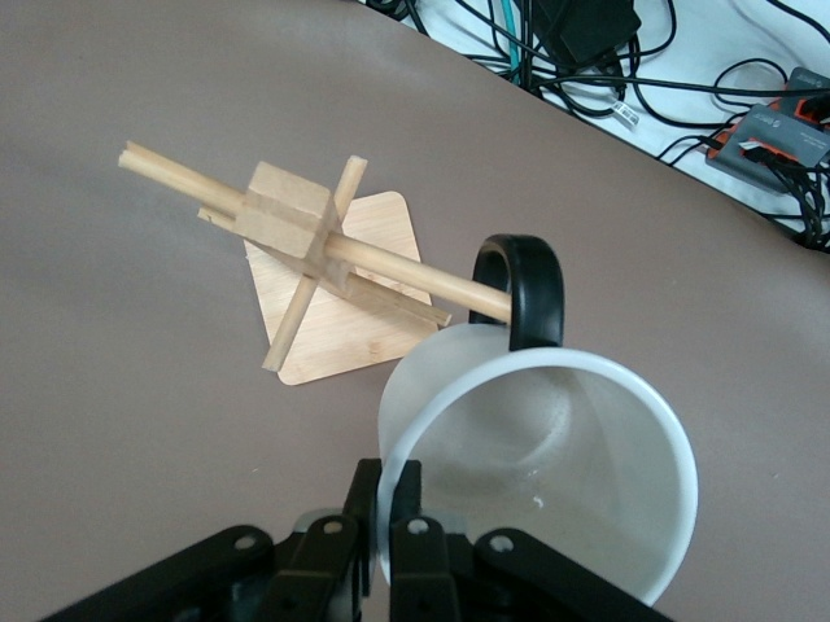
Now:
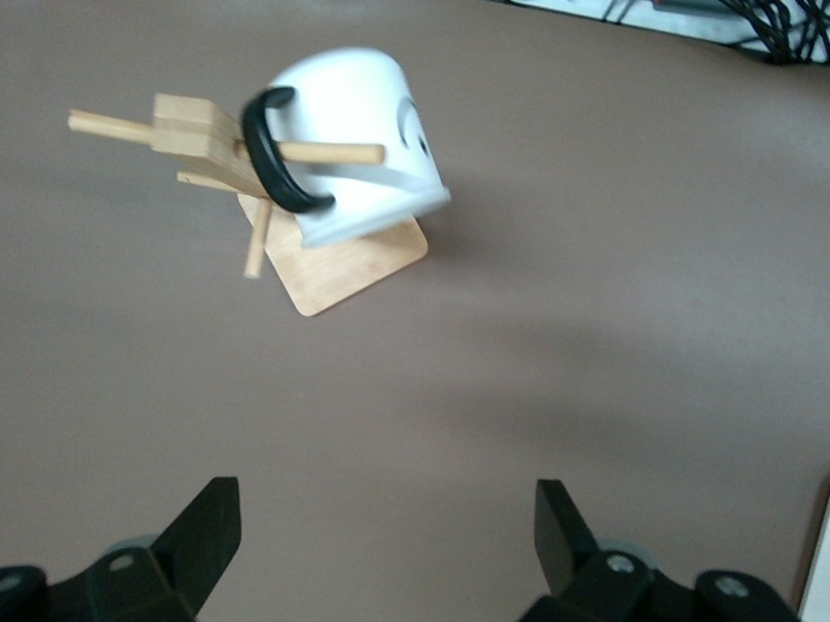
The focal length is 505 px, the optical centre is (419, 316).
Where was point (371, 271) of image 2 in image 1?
[370, 352]
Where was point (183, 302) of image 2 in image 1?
[144, 334]
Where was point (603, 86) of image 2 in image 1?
[647, 222]
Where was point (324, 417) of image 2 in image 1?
[275, 502]
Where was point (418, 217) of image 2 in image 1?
[434, 305]
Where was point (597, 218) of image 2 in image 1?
[614, 351]
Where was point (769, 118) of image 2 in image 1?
[790, 295]
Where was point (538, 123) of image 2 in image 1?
[577, 241]
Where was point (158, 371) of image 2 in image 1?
[90, 407]
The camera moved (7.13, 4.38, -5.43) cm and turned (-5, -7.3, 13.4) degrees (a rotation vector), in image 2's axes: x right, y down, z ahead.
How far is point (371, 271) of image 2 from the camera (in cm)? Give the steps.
Match in image 1: (370, 352)
Lens distortion: small
Corrected for the turn = (370, 352) rotated by (5, 7.3, -13.4) degrees = (438, 311)
Parallax in x = 438 - 371 = 67 px
Pixels from centre = 438 - 419 = 19 px
Depth = (focal length * move right - pixels from centre * move ahead) / parallax = (505 * 7.13 - 19 * (-5.43)) / 67 = (3600.65 - (-103.17)) / 67 = 3703.82 / 67 = 55.3 cm
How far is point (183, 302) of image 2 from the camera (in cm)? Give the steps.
Match in image 1: (144, 334)
Lens distortion: small
Corrected for the turn = (144, 334) rotated by (5, 7.3, -13.4) degrees = (229, 343)
Parallax in x = 229 - 183 = 46 px
Pixels from centre = 229 - 419 = -190 px
Depth = (focal length * move right - pixels from centre * move ahead) / parallax = (505 * 7.13 - (-190) * (-5.43)) / 46 = (3600.65 - 1031.7) / 46 = 2568.95 / 46 = 55.8 cm
